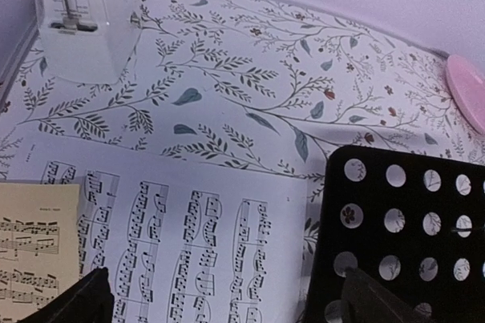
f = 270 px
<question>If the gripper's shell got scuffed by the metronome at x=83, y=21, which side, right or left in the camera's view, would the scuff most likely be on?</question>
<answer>Left</answer>
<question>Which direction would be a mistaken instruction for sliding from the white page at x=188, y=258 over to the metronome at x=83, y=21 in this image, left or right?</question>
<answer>Right</answer>
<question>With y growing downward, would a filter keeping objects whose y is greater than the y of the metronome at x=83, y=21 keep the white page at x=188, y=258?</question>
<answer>Yes</answer>
